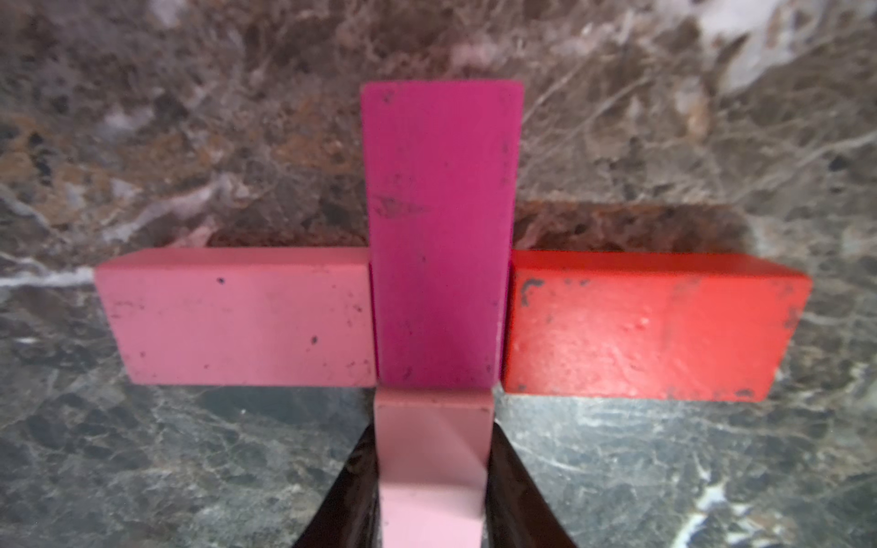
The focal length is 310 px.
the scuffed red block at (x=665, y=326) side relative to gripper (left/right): right
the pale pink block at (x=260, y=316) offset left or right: left by 0.038 m
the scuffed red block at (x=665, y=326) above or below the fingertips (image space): above
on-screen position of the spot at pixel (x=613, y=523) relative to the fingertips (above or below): below
